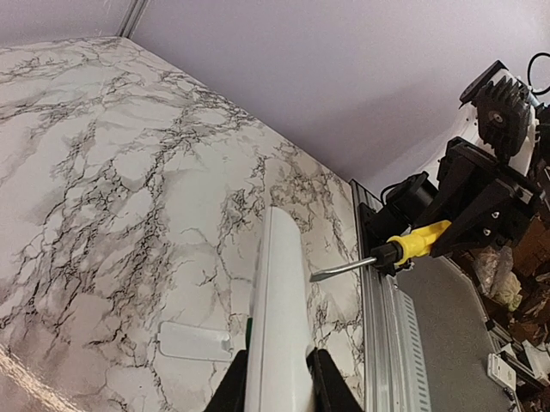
Camera distance of the loose white battery cover @ (193, 341) (inches)? Roughly is fine. Tell me briefly.
Answer: 8 in, roughly.
Estimate the camera's range to point (232, 275). [inches] Roughly is fine. Tell me briefly.
Answer: Its depth is about 11 in.
What distance separates the white remote control @ (280, 292) from the camera (inches)? Roughly is fine. Tell me briefly.
Answer: I'd say 4 in.
How far off is point (496, 358) from whoever took this picture (inches)? Roughly is fine. Tell me briefly.
Answer: I'd say 18 in.
Looking at this photo, what's the depth of point (322, 141) (inches)? Roughly is fine. Tell me briefly.
Answer: 27 in or so.
whether the yellow-handled screwdriver @ (414, 244) is farther from the viewer than point (153, 29)
Answer: no
